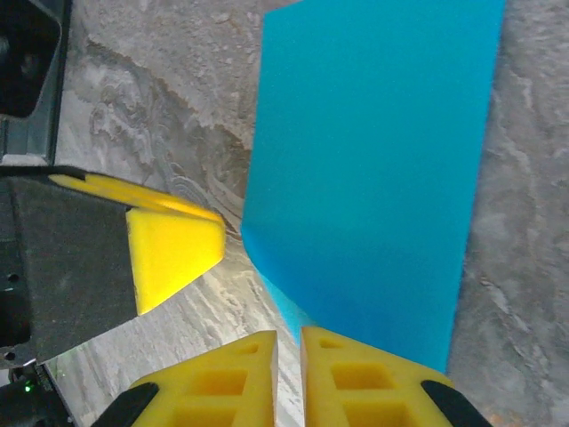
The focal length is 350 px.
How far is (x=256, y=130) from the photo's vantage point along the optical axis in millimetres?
162

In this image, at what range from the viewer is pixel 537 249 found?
0.096 meters

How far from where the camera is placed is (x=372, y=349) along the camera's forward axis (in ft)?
0.253

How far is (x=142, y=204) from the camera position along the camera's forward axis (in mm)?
122

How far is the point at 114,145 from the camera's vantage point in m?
0.255

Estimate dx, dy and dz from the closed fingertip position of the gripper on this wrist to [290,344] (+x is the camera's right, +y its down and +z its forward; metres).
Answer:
(0.001, 0.023, 0.061)

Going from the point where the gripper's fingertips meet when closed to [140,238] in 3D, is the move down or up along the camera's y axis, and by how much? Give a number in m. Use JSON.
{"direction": "up", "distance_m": 0.028}

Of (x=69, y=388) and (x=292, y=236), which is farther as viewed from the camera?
(x=69, y=388)

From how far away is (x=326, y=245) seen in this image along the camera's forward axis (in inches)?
5.49

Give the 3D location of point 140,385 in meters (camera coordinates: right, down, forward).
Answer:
(-0.027, 0.032, 0.064)

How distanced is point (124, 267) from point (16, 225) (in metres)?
0.032

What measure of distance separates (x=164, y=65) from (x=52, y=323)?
0.161 m

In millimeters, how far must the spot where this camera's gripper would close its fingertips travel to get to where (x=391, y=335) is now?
47

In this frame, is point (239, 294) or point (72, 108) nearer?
point (239, 294)

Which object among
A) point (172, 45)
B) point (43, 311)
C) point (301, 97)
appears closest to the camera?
point (43, 311)

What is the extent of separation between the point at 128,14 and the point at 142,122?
0.255ft

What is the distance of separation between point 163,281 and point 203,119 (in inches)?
4.06

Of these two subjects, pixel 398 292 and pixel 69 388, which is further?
pixel 69 388

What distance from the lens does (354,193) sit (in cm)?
13.1

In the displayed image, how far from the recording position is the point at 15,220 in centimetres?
10.1

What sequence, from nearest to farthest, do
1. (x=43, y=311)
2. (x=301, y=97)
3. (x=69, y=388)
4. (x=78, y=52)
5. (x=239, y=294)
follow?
(x=43, y=311)
(x=301, y=97)
(x=239, y=294)
(x=78, y=52)
(x=69, y=388)

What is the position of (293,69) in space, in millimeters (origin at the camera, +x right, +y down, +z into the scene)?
(3, -61, 147)

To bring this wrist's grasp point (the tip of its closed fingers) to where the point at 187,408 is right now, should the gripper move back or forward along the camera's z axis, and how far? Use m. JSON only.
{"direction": "back", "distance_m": 0.035}

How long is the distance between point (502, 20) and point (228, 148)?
0.121 meters

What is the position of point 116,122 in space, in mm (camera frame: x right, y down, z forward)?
(-123, -67, 251)

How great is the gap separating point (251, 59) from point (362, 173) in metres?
0.081

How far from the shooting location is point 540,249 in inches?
3.77
